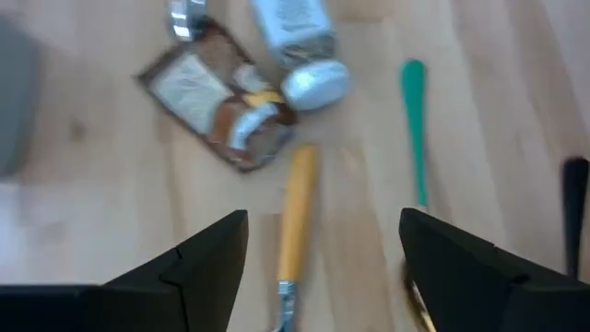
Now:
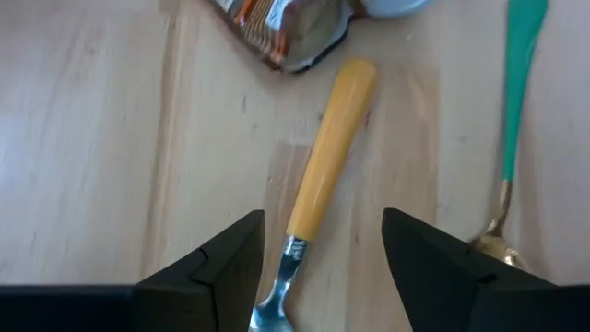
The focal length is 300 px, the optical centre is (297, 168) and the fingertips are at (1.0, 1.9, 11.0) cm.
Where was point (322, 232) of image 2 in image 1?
[304, 274]
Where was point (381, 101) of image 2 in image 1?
[324, 170]
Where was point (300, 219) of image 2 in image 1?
[287, 267]
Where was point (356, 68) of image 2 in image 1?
[304, 149]
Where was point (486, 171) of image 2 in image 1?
[408, 199]
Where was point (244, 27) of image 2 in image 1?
[220, 145]
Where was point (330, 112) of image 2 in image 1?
[292, 182]
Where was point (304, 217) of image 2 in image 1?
[289, 266]
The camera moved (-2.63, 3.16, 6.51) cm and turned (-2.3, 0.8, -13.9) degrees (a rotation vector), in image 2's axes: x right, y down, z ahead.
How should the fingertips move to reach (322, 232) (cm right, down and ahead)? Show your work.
In image 1: (304, 274)
Lens distortion: small
Without the rotation = (304, 274) rotated by (2.3, -0.8, 13.9) degrees = (276, 259)
Parallax in x = 276 − 322 = -46 px
Pixels from centre = 276 − 297 = -21 px
Depth = (focal length × move right − pixels from centre × move ahead) ÷ parallax = (300 × (-2.63) − (-21) × 6.51) ÷ (-46) = (-789 − (-136.71)) ÷ (-46) = -652.29 ÷ (-46) = 14.2 cm
Right of the camera = (x − centre x) × depth ÷ focal length = (322 − 297) × 14.2 ÷ 300 = 1.2 cm
Down from the camera = (y − centre y) × depth ÷ focal length = (232 − 168) × 14.2 ÷ 300 = 3.0 cm
From the fingertips = (right, down, depth) − fingertips = (1.2, 3.0, 14.2) − (1.0, 1.9, 11.0) = (0.2, 1.1, 3.2) cm
If I closed now, would that point be between the fingertips? no
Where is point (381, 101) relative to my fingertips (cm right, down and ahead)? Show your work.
In image 1: (324, 170)
Lens distortion: small
Without the rotation = (324, 170) rotated by (2.3, -0.8, 13.9) degrees = (320, 164)
Parallax in y = 164 − 101 = 63 px
Pixels from centre = 164 − 168 = -4 px
Depth = (focal length × move down − pixels from centre × move ahead) ÷ parallax = (300 × 3.16 − (-4) × 6.51) ÷ 63 = (948 − (-26.04)) ÷ 63 = 974.04 ÷ 63 = 15.5 cm
Right of the camera = (x − centre x) × depth ÷ focal length = (381 − 297) × 15.5 ÷ 300 = 4.3 cm
Down from the camera = (y − centre y) × depth ÷ focal length = (101 − 168) × 15.5 ÷ 300 = -3.5 cm
From the fingertips = (right, down, depth) − fingertips = (4.3, -3.5, 15.5) − (1.0, 1.9, 11.0) = (3.3, -5.4, 4.5) cm
If I closed now, would that point be between the fingertips? no
